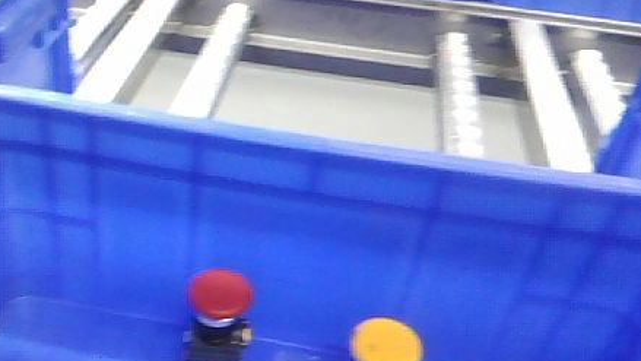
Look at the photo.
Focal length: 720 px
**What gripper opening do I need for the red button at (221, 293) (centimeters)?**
Around 3.7 centimeters across.

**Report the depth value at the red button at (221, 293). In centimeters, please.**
The depth is 42.8 centimeters.

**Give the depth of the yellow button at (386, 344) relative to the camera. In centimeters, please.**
It's about 40.4 centimeters away.

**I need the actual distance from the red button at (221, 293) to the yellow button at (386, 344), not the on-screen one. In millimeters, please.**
Roughly 99 millimeters.

